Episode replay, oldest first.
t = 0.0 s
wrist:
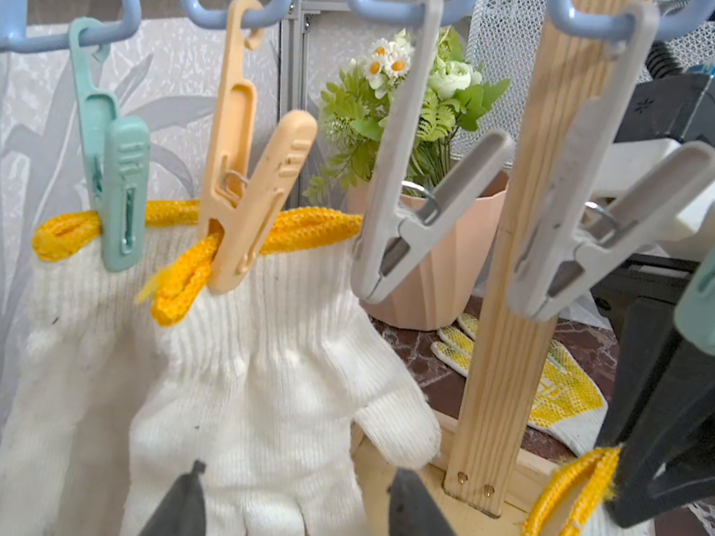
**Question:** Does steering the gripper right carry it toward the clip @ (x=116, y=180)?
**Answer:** No.

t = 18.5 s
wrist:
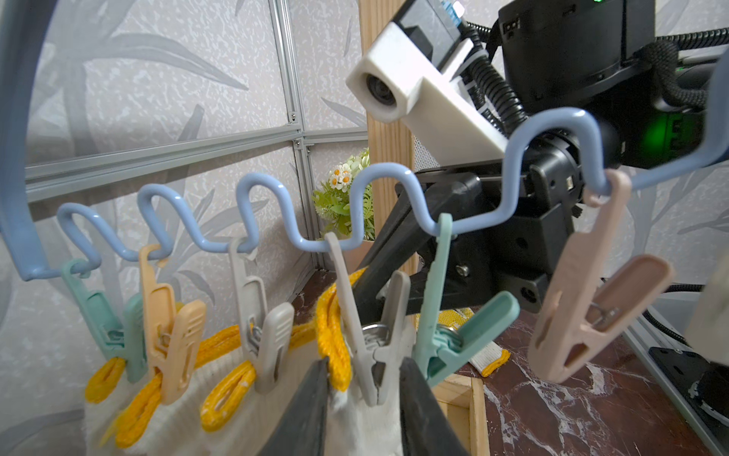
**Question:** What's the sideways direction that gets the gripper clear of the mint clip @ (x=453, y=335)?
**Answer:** left

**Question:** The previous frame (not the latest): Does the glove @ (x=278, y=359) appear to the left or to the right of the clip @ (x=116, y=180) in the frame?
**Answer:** right

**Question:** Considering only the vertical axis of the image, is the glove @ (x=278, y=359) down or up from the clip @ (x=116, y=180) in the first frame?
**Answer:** down

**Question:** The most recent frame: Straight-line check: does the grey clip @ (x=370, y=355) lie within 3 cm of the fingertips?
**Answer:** Yes.

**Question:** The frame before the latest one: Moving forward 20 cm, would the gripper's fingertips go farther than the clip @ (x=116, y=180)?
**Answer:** Yes.

